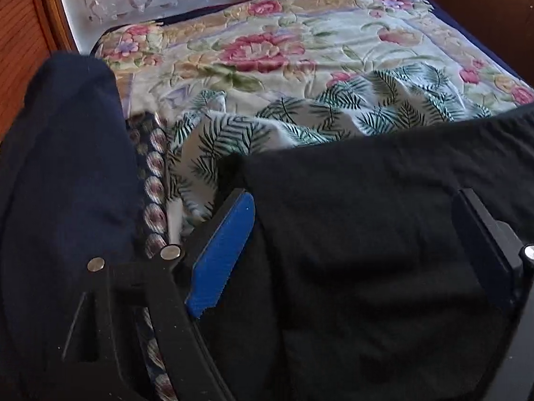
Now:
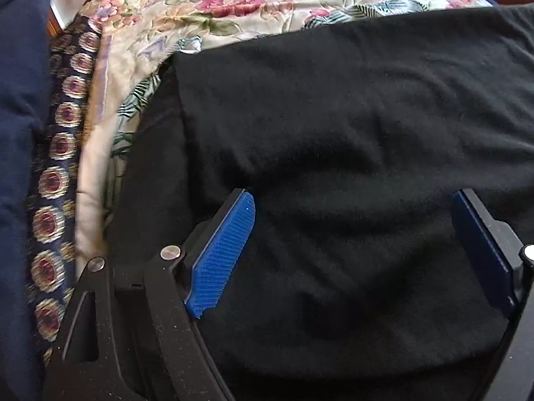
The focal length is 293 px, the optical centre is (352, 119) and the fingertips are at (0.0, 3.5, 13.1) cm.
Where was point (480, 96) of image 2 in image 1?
[493, 204]
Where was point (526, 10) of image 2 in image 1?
out of view
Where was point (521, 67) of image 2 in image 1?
[528, 169]
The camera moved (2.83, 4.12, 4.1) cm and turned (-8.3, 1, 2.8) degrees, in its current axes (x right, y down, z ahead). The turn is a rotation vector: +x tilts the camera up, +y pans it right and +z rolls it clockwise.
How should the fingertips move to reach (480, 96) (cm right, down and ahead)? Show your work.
In image 1: (493, 204)
Lens distortion: too large to triangulate
Depth: about 15.7 cm
Right of the camera: about 7.4 cm
Down from the camera: about -1.4 cm
Offset = (right, down, depth) - fingertips = (7.4, -1.4, 15.7) - (0.0, 3.5, 13.1) = (7.4, -4.9, 2.6) cm
Would closing now pinch that exact spot? no
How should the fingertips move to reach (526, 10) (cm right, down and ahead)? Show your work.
In image 1: out of view, so can't triangulate
Depth: about 21.5 cm
Right of the camera: about 15.6 cm
Down from the camera: about -9.8 cm
Offset = (right, down, depth) - fingertips = (15.6, -9.8, 21.5) - (0.0, 3.5, 13.1) = (15.6, -13.3, 8.4) cm
Would closing now pinch that exact spot? no
